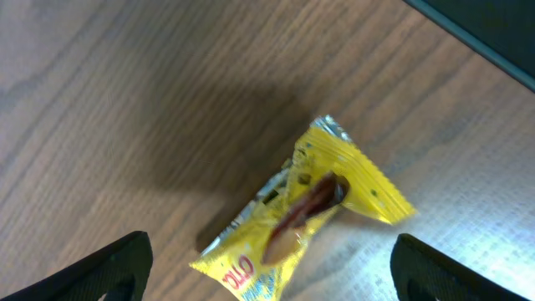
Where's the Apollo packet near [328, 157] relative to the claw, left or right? right
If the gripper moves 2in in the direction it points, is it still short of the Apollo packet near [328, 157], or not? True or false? False.
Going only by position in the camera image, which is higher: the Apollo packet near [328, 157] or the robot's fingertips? The Apollo packet near [328, 157].
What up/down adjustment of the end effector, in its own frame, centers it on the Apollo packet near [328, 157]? 0.8in up.
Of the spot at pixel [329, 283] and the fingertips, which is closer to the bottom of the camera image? The spot at pixel [329, 283].
